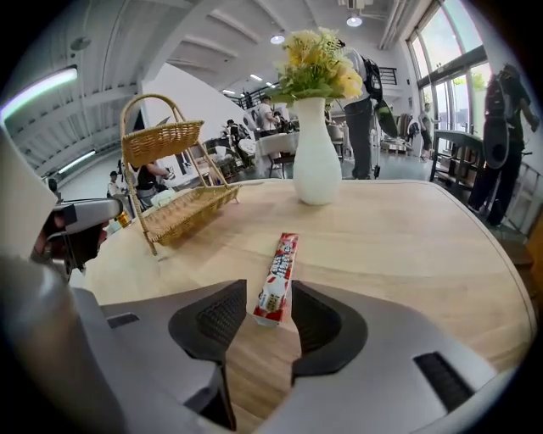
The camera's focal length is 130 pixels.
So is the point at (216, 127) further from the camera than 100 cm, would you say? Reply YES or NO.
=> YES.
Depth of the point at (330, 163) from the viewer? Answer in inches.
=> 8.0
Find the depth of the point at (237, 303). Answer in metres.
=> 0.088
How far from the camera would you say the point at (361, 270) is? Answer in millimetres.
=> 118
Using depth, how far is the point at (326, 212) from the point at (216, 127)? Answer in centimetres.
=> 390.0
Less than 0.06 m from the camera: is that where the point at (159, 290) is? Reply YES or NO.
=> NO.
